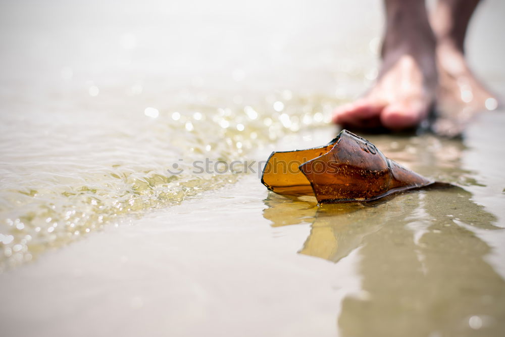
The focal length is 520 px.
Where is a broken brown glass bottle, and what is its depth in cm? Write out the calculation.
Location: (338, 172)
Edge pixels: (264, 169), (432, 181)
Size in pixels = sqrt((432 - 264)^2 + (181 - 169)^2) = 168 px
Physical size: about 11.0 cm
Depth = focal length * physical size / size in pixels = 520 * 11.0 / 168 = 34.0 cm
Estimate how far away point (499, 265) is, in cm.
27.0
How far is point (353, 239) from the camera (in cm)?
29.5
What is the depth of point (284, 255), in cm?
28.2
